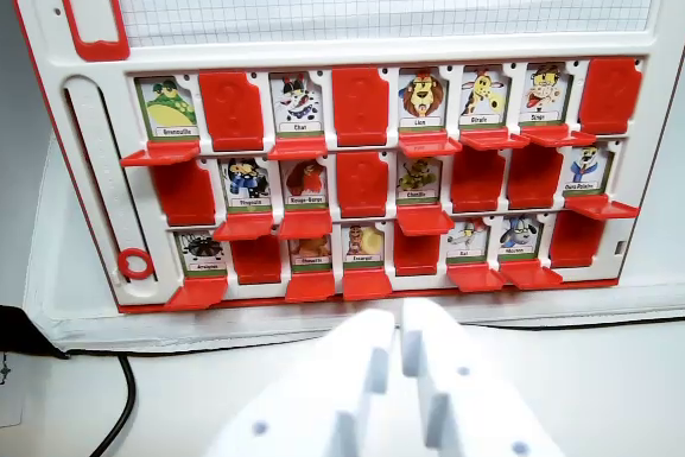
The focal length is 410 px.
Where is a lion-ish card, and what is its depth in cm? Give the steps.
Position in the image: (422, 99)
Edge pixels: (399, 99), (445, 99)
Apparent size = 445 - 399 = 46 px
True size ≈ 2.4 cm
Depth = focal length × true size / apparent size = 410 × 2.4 / 46 = 21.4 cm
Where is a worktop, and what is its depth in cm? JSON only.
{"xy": [638, 393], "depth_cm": 26.6}
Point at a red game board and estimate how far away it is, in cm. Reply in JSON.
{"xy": [90, 154], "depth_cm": 21.1}
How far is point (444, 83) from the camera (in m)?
0.209
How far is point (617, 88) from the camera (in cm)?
21.0
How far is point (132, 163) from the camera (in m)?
0.191
